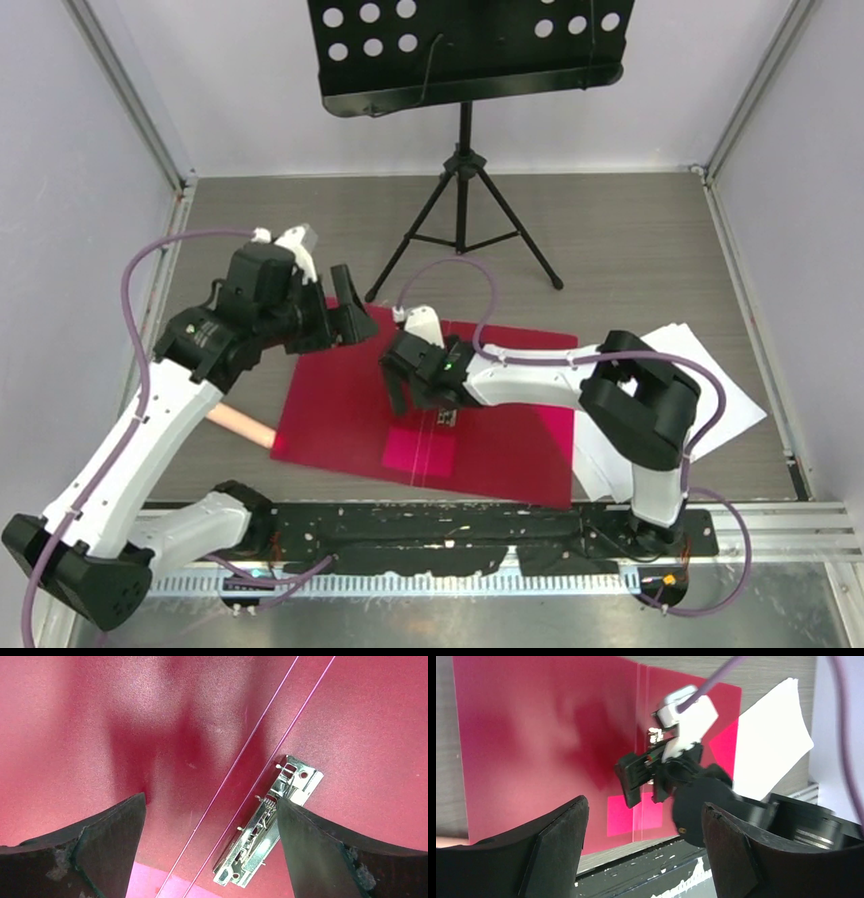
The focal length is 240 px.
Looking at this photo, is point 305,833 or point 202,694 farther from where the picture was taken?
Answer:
point 202,694
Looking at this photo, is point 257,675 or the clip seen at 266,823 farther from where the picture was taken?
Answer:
the clip seen at 266,823
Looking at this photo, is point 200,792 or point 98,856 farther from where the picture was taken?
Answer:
point 200,792
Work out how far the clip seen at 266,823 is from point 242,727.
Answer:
6.6 cm
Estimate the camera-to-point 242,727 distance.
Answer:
14.5 cm
